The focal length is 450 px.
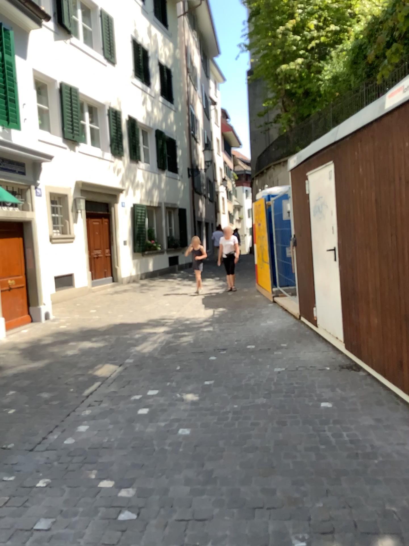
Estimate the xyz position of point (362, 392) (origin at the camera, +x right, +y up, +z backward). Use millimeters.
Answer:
(1380, -1064, -3926)

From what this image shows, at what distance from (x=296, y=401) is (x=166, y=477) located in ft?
4.86

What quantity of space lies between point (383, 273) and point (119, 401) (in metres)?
2.65

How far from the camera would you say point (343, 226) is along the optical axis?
15.1 ft

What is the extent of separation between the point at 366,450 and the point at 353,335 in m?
1.73

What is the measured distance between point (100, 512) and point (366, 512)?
4.80 feet

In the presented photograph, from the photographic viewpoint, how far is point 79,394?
176 inches

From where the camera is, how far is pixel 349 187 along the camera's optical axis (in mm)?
4344

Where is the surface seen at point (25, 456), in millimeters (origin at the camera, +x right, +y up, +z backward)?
(-1325, -1362, -3289)

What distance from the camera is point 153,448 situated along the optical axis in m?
3.23

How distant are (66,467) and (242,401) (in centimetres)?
158

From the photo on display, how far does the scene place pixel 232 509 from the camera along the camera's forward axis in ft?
8.09

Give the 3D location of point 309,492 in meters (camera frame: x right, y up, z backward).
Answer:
(0.59, -1.26, -2.55)

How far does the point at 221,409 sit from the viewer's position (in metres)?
3.82

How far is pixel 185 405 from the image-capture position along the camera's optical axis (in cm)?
398

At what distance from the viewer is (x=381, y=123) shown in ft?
11.6

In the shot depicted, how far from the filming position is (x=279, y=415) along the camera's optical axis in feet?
11.8
